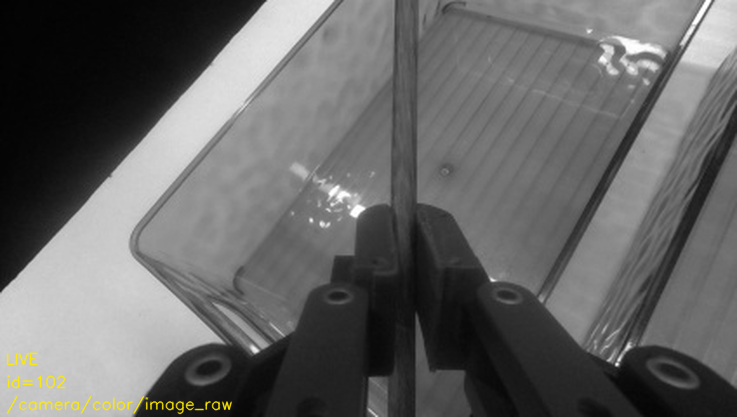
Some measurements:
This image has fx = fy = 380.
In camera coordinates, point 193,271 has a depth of 198 mm.
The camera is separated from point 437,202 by 216 mm.
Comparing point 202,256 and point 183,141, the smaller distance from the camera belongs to point 202,256.
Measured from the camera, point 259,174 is 212 mm away.
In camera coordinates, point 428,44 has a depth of 269 mm.
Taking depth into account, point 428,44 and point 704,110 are 165 mm apart.
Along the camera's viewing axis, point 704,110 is 196 mm out.
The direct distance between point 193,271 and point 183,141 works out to 141 mm.
